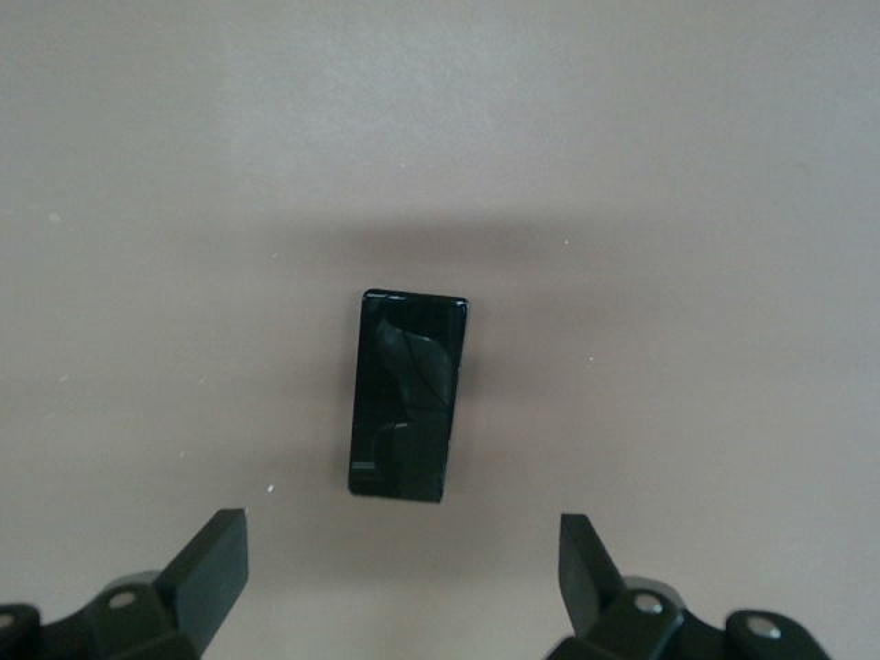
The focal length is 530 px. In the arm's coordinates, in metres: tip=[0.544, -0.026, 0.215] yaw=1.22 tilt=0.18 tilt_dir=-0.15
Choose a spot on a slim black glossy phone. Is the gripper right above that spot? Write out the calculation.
Slim black glossy phone: pixel (410, 340)
Spot straight below the gripper: (413, 334)
Offset right in the picture: about -0.002 m
Offset up in the picture: about -0.004 m
Picture right, in the arm's axes = (cos(yaw), sin(yaw)) = (cos(1.22), sin(1.22)) = (0.344, 0.939)
Picture up, in the arm's axes = (-sin(yaw), cos(yaw)) = (-0.939, 0.344)
Move = offset right * picture right + offset up * picture up = -0.002 * (0.344, 0.939) + (-0.004) * (-0.939, 0.344) = (0.003, -0.003) m
Target = tip + move = (0.544, -0.026) + (0.003, -0.003) = (0.547, -0.029) m
Length of the move = sqrt(0.003^2 + (-0.003)^2) = 0.004 m
Lined up (within 0.02 m)? 0.004 < 0.02, so yes
